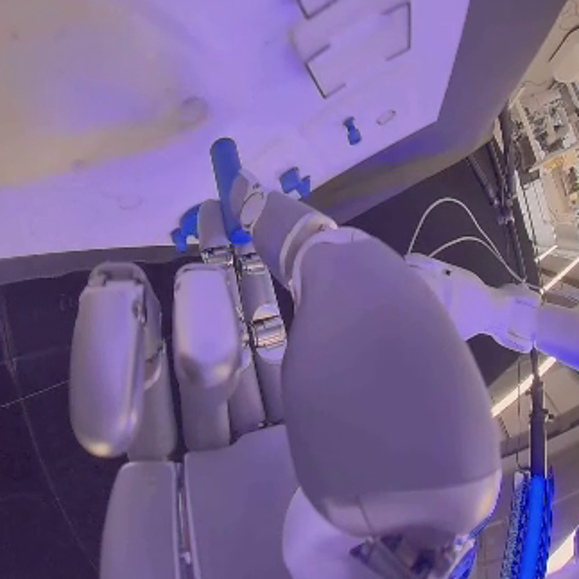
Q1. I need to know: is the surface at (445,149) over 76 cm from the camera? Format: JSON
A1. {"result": false}

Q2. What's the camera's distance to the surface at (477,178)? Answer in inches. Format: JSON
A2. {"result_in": 22.2}

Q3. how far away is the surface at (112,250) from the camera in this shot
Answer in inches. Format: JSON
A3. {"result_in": 10.4}

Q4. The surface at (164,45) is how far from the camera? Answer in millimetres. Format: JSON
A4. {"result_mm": 90}

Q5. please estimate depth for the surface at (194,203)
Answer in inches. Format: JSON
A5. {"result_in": 10.1}

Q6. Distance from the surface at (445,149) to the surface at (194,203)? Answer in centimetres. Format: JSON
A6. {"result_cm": 50.2}

